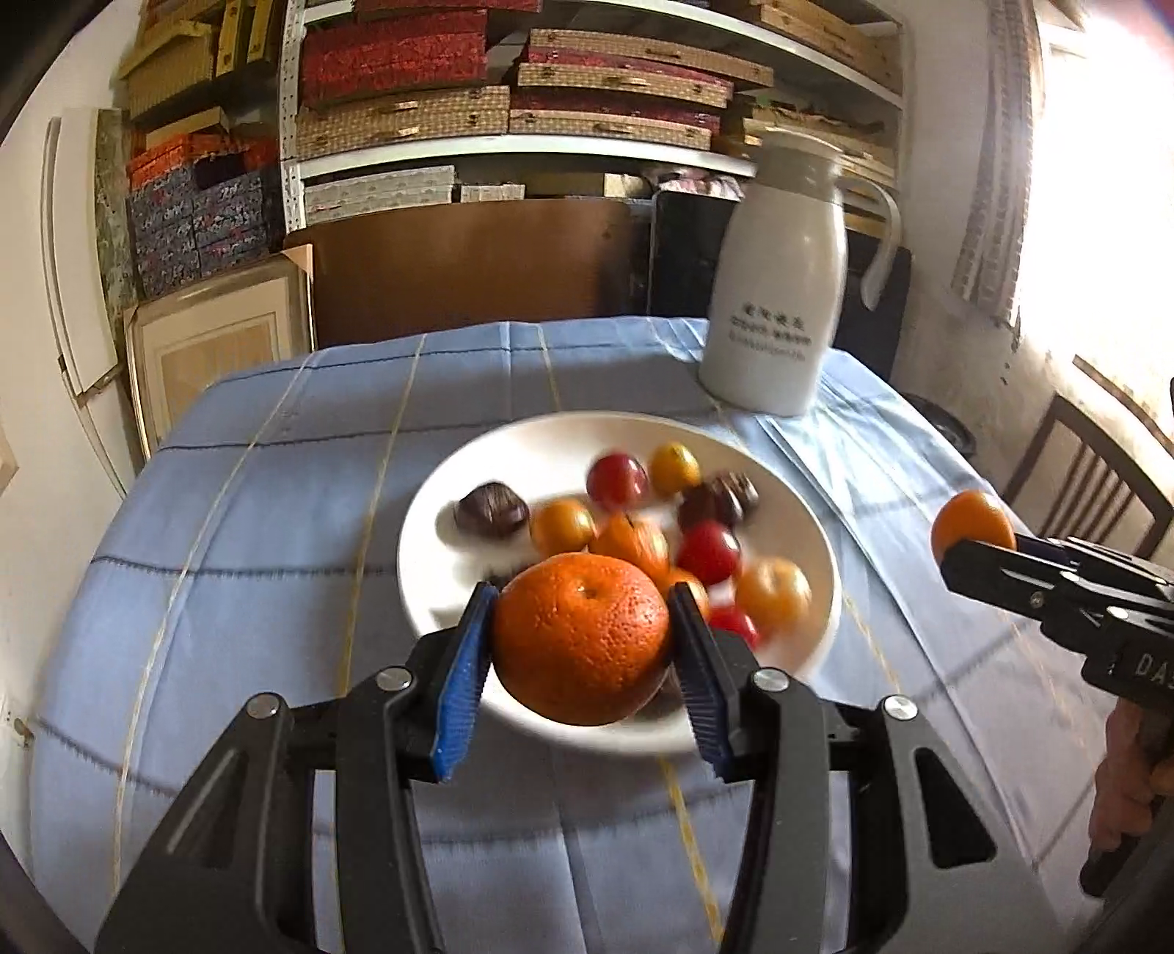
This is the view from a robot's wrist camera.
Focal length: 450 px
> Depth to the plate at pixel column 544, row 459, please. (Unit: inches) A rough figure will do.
about 13in
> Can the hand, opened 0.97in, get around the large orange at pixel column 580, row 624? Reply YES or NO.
NO
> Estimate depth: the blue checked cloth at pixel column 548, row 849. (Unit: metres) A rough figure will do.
about 0.15m
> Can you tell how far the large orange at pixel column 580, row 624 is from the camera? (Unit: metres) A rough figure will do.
about 0.09m
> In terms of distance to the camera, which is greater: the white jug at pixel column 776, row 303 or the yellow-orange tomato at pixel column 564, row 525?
the white jug
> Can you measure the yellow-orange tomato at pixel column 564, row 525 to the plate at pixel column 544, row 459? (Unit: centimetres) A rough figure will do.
about 9cm
